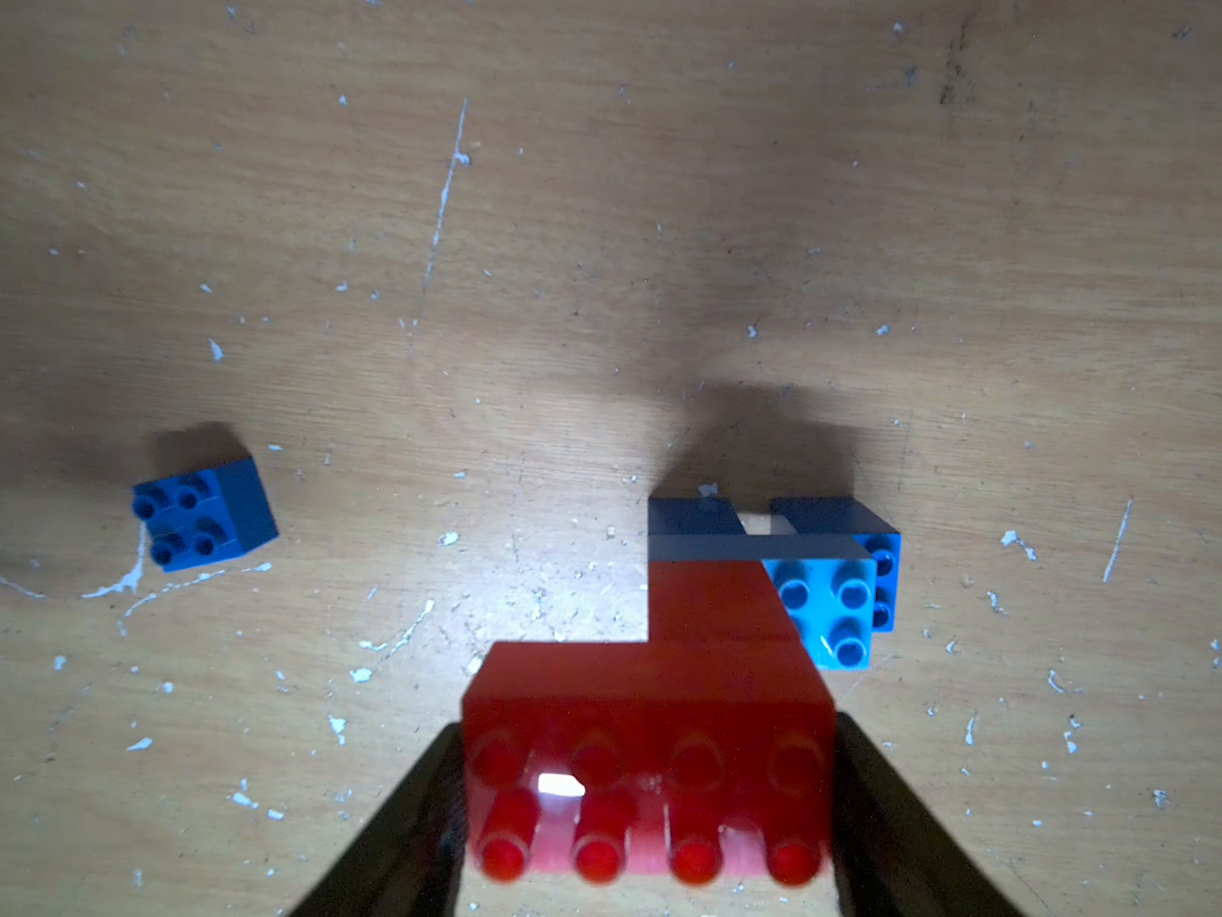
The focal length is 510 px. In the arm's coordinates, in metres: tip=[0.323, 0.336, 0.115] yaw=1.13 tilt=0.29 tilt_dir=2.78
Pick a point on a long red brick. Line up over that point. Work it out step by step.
Long red brick: pixel (649, 713)
Going straight down, the gripper lands at: (633, 748)
Gap right in the image ~ 0.003 m
Gap up in the image ~ 0.016 m
Image right, in the arm's axes = (cos(yaw), sin(yaw)) = (cos(1.13), sin(1.13)) = (0.427, 0.904)
Image up, in the arm's axes = (-sin(yaw), cos(yaw)) = (-0.904, 0.427)
Move = gap right * image right + gap up * image up = 0.003 * (0.427, 0.904) + 0.016 * (-0.904, 0.427) = (-0.013, 0.010) m
Goal = tip + move = (0.323, 0.336) + (-0.013, 0.010) = (0.310, 0.346) m
Length of the move = sqrt((-0.013)**2 + 0.010**2) = 0.016 m
Lined up before moving (within 0.02 m)? 0.016 < 0.02, so yes
